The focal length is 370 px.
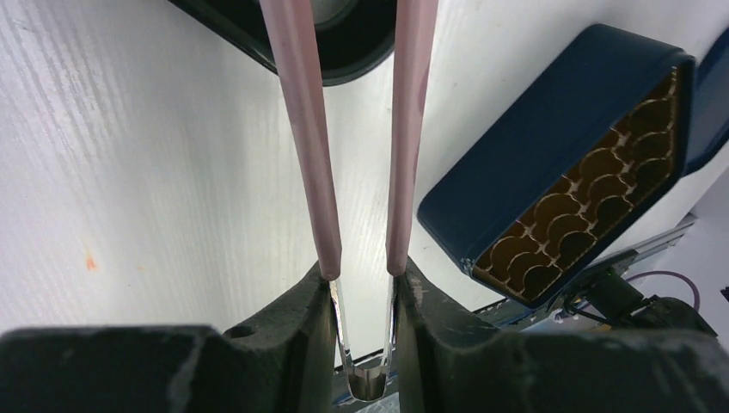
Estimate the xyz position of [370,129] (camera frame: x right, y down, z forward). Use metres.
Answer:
(0.000, -0.044, 0.206)

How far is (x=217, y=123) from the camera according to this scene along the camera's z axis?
6.45 inches

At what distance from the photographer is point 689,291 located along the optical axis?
752 mm

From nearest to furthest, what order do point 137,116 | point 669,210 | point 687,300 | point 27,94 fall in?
point 27,94 < point 137,116 < point 669,210 < point 687,300

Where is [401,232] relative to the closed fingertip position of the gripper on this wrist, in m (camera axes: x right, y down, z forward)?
(0.011, -0.012, -0.044)

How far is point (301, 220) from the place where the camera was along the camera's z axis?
223 millimetres

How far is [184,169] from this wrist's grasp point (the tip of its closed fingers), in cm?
9.3

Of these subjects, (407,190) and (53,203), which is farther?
(53,203)

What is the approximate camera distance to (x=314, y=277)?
0.109m

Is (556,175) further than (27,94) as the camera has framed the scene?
Yes

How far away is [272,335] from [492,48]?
204mm

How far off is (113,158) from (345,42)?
10.7cm

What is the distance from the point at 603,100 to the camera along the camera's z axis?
0.697ft

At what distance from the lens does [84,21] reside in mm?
122

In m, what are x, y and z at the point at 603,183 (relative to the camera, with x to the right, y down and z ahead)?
(0.186, -0.020, 0.295)

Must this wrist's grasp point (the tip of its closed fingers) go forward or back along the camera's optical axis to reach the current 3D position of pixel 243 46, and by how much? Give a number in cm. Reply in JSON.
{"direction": "back", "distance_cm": 2.4}

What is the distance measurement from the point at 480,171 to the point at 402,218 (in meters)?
0.159

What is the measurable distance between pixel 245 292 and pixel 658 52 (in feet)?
0.926

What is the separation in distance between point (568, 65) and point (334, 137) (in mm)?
158

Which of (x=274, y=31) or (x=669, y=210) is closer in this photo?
(x=274, y=31)

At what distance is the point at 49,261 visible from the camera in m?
0.165

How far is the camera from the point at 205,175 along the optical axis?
17.6 cm

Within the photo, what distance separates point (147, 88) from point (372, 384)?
0.142 meters

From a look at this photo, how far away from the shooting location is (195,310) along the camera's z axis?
227mm

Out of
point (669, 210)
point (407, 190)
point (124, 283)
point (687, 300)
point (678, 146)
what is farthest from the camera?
point (687, 300)

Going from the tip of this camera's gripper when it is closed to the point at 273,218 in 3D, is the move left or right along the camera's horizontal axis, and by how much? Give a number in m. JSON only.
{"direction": "left", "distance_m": 0.053}

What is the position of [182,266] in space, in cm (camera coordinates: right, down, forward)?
(-10.2, 3.2, 20.2)
